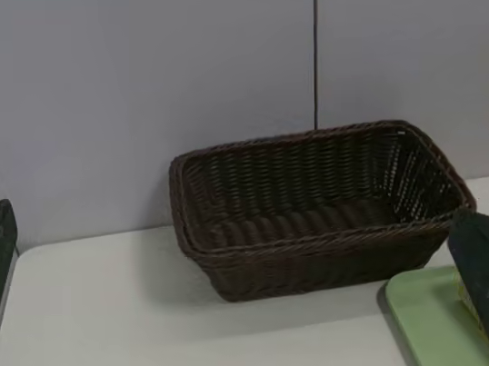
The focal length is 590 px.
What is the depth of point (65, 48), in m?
0.618
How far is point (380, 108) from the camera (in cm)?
69.0
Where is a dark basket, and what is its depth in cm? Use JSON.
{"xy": [314, 203], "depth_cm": 73.9}
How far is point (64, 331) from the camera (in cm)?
64.8
